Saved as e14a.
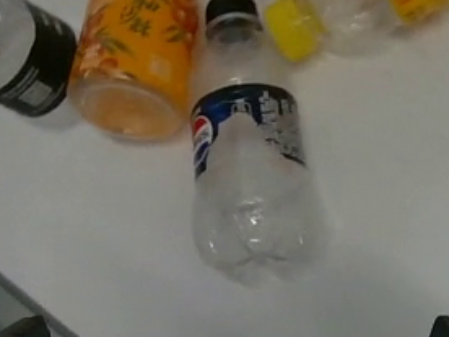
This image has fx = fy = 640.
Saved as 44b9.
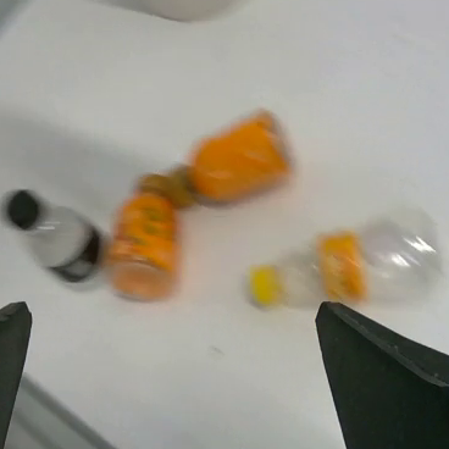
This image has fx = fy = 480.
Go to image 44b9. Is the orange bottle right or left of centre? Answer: left
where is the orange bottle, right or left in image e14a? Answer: left
